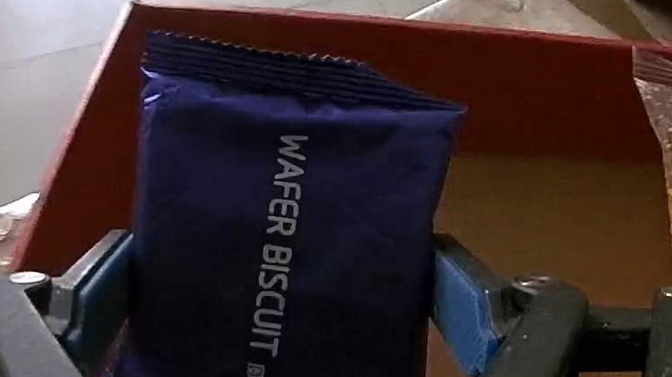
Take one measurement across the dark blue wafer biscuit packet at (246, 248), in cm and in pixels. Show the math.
Actual size ≈ 5.9 cm
Edges: (132, 232), (430, 276)
Size in pixels = √((430 - 132)² + (276 - 232)²) = 301 px
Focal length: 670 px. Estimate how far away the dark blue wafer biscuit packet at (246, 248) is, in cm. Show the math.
Depth = focal length · actual size / size in pixels = 670 · 5.9 / 301 = 13.1 cm
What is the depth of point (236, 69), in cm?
13.5
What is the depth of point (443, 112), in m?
0.13
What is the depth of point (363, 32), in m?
0.25
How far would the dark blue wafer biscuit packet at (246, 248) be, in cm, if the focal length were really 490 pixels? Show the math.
Depth = focal length · actual size / size in pixels = 490 · 5.9 / 301 = 9.6 cm
